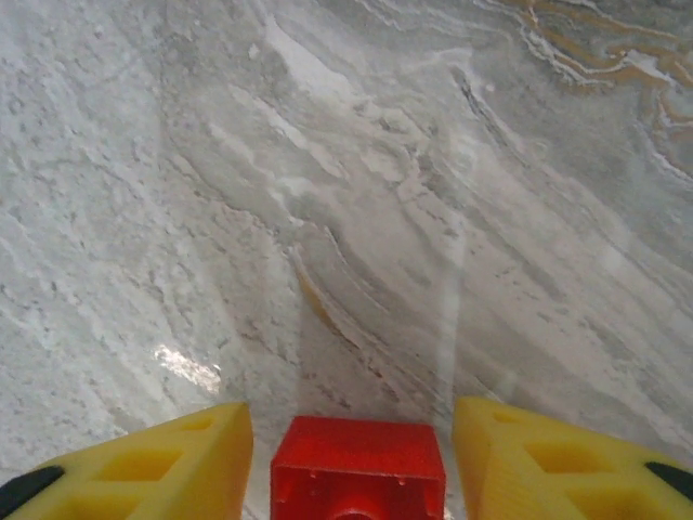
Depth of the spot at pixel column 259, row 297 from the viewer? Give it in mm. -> 99 mm
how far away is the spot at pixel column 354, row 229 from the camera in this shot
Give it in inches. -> 3.8 in
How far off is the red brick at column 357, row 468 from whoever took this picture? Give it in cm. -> 7.9 cm
